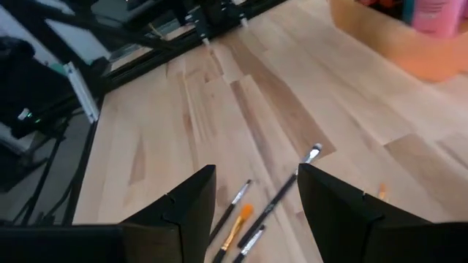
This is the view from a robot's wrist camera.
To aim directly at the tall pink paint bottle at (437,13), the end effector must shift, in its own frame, up.
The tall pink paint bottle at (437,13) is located 35.1 cm from the end effector's fingertips.
